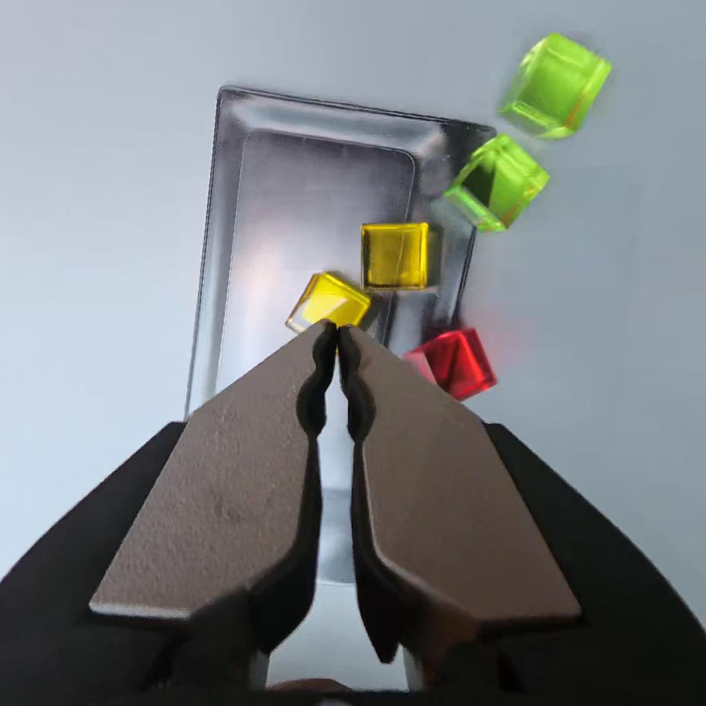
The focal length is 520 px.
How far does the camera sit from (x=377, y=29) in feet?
0.696

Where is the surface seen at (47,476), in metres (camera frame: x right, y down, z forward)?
(-0.159, 0.064, 0.261)

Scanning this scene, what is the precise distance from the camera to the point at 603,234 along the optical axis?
218 millimetres

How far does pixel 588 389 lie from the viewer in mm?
229

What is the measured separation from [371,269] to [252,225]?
56 mm

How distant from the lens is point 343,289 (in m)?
0.215

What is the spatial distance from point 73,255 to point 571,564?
0.245m

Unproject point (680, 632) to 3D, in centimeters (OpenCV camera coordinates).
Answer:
(4.0, 3.4, 6.2)

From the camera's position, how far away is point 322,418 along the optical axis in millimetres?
116

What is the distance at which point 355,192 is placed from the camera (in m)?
0.221

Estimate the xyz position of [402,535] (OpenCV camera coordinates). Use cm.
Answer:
(0.7, 2.7, 7.4)

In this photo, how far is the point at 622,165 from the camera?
21.3cm

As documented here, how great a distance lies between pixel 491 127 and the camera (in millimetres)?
215

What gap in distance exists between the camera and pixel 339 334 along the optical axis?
132 millimetres
